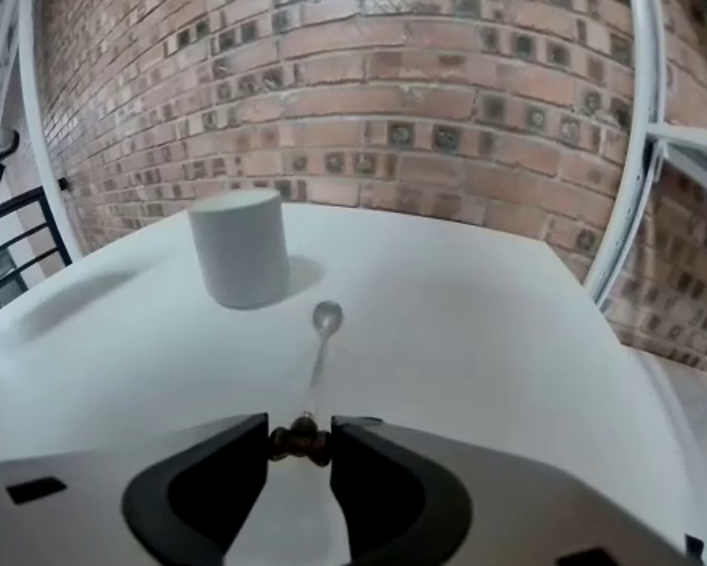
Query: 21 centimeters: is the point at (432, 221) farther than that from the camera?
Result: Yes
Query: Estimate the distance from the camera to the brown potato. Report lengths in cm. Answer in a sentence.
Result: This image doesn't seem to have a brown potato in it.
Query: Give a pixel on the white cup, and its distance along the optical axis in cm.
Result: (237, 250), 17.1 centimeters
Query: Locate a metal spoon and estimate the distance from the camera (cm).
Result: (323, 331), 19.0 centimeters
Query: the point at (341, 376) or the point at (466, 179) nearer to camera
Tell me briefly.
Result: Should be the point at (341, 376).
